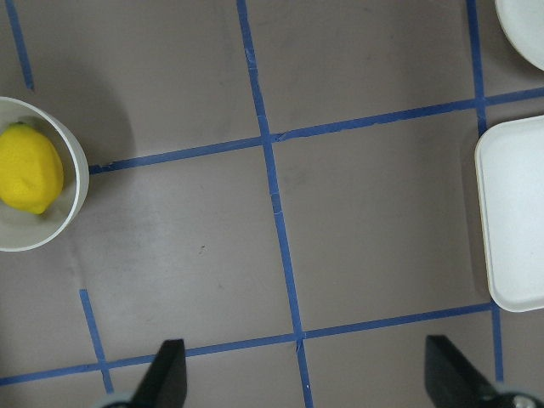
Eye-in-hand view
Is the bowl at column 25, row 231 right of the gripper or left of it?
left

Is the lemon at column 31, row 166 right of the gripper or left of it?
left

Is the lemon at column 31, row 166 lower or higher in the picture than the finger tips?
higher

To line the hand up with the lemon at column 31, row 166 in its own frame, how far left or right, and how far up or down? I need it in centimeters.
25.4 centimeters to the left / 6.9 centimeters up

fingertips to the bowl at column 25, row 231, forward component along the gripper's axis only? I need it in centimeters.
approximately 26.2 centimeters

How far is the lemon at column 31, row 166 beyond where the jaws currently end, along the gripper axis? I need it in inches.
approximately 9.5 inches

